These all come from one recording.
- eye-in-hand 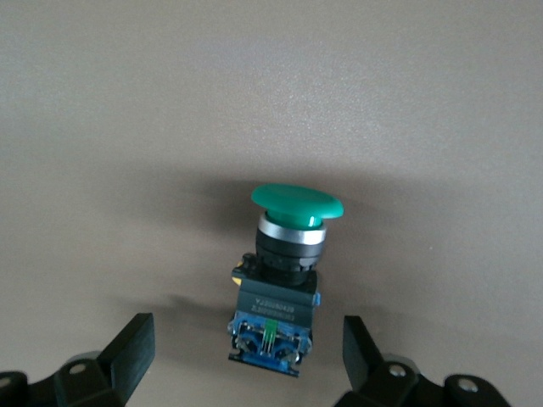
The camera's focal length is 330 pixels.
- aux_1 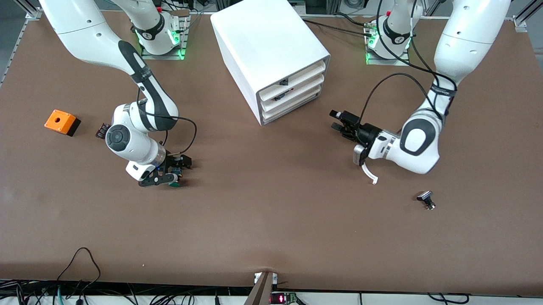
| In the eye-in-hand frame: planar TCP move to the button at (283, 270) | 15 millimetres to the right, 35 millimetres up. |
